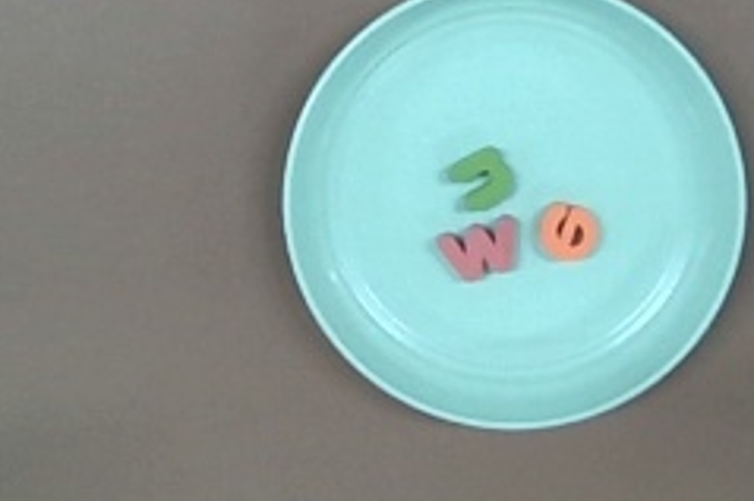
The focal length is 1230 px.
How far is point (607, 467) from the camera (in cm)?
56.3
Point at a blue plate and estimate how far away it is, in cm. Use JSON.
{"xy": [547, 70], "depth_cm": 53.2}
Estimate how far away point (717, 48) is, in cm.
53.6
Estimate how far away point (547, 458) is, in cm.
56.3
